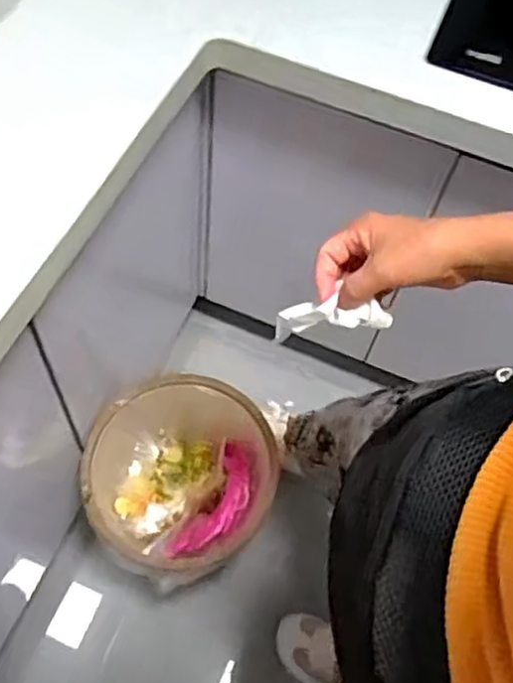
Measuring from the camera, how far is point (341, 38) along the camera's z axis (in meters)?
1.056

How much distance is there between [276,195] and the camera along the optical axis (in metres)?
1.167

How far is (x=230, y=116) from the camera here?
1.019 metres

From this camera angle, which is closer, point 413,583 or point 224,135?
point 413,583

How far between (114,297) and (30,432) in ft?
1.221

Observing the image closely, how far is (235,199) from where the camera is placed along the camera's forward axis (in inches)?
46.84

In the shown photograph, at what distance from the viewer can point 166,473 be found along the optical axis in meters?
1.158

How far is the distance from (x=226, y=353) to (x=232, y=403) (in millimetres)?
374

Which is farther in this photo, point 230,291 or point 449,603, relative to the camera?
point 230,291

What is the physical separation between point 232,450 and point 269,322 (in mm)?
309

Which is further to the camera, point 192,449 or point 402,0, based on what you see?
point 192,449

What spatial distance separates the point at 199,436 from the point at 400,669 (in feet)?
2.676

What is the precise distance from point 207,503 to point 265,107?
2.170 ft

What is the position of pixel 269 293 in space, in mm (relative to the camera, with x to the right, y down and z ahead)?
(27, -102, 1363)

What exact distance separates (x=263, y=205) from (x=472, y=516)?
896 millimetres

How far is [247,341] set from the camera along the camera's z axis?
1.501 metres

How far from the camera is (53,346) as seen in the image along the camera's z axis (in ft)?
4.317

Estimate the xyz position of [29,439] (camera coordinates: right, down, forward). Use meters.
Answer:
(-0.372, 0.155, 1.126)

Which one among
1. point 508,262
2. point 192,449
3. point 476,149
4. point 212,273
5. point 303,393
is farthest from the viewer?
point 303,393

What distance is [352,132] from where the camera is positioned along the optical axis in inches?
38.90

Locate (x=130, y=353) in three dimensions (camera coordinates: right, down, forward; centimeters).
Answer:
(-26.0, 2.0, 140.6)

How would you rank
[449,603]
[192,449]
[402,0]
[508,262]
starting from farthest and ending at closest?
[192,449] → [402,0] → [508,262] → [449,603]

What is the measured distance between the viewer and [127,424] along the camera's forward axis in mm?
1175
